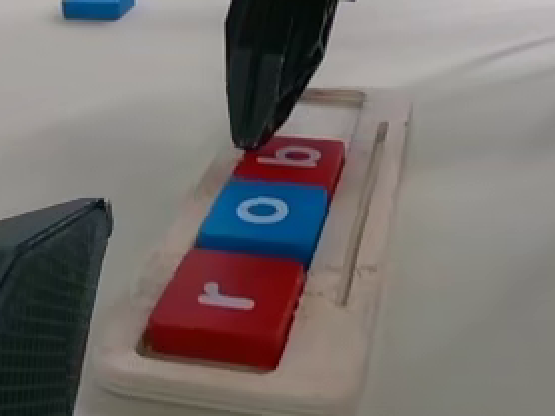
From where the camera stands, is the spot at (x=231, y=347) or the spot at (x=353, y=89) closer? -> spot at (x=231, y=347)
What's the depth of the spot at (x=327, y=109) in this frame, in millimeters? Digits only. -> 254
Find which of the spot at (x=233, y=163) and the spot at (x=169, y=271) lies farther from the camera. -> spot at (x=233, y=163)
Depth of the spot at (x=405, y=97) from the viewer, in millimeters? Digits only. -> 264
Is the spot at (x=351, y=293) more distant from the camera than 350 mm? Write 1 for yes and 0 for no. -> 0
From the spot at (x=169, y=271), how far is the spot at (x=405, y=97), in millimeters? Digits only. -> 108
distance the spot at (x=327, y=109) and the spot at (x=231, y=347)
Report lengths in millimeters. Digits only. -> 105
